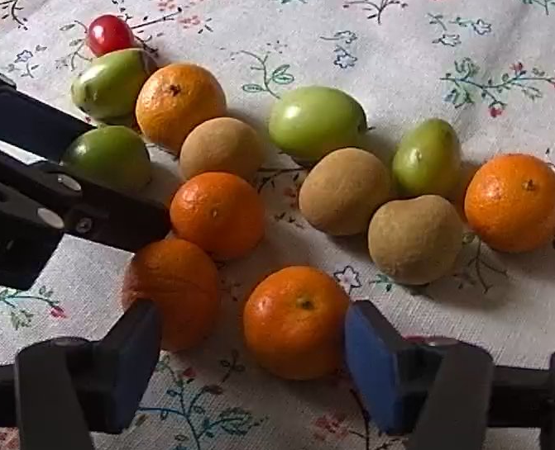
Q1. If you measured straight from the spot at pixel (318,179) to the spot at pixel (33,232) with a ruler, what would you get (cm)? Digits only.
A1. 9.7

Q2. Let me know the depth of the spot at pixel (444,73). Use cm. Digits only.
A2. 24.2

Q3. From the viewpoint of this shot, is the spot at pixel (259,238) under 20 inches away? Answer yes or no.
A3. Yes

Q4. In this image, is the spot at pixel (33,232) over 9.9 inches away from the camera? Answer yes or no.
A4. No

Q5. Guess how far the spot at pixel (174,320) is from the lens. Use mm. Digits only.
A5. 173

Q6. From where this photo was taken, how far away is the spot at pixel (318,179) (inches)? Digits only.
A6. 7.8

